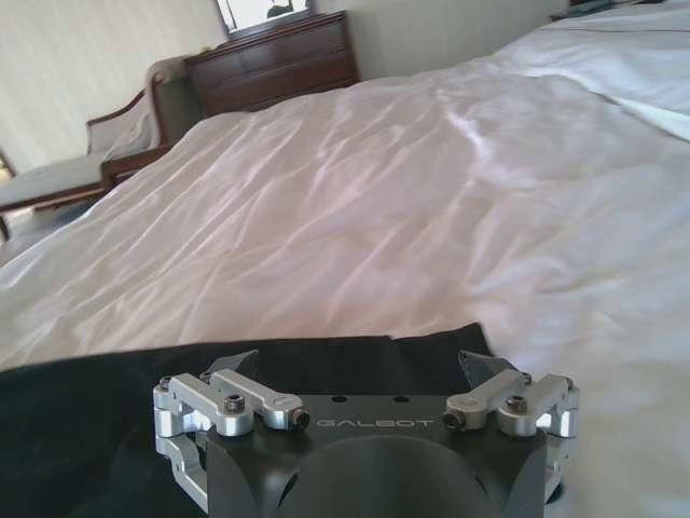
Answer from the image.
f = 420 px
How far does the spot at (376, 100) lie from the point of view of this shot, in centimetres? It's 122.2 cm away.
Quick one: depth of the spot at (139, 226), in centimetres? It's roughly 76.9 cm from the lens.
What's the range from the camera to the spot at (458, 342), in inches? Depth: 12.4 in.
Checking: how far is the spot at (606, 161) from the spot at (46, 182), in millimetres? Roughly 3631 mm.
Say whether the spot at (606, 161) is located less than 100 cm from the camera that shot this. Yes.
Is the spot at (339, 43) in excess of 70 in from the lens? Yes.
